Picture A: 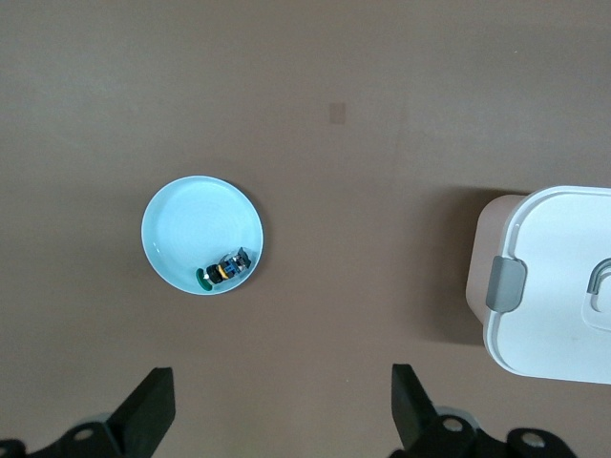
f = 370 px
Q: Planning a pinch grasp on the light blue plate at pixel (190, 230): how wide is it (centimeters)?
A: 18.5
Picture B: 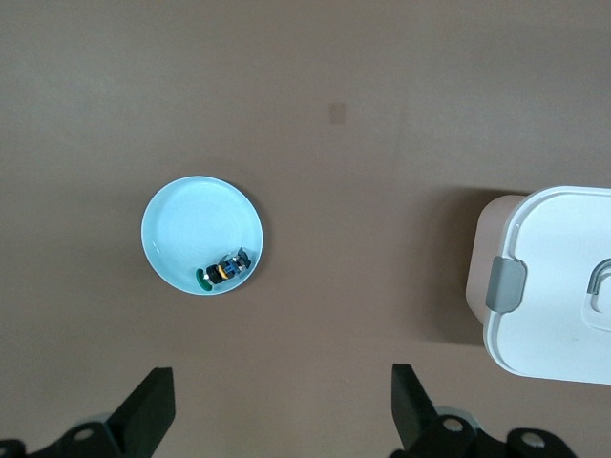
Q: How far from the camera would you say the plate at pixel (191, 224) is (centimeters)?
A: 57.0
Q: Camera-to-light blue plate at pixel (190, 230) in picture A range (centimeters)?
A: 57.2
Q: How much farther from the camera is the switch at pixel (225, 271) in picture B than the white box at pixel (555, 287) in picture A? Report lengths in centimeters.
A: 13.2
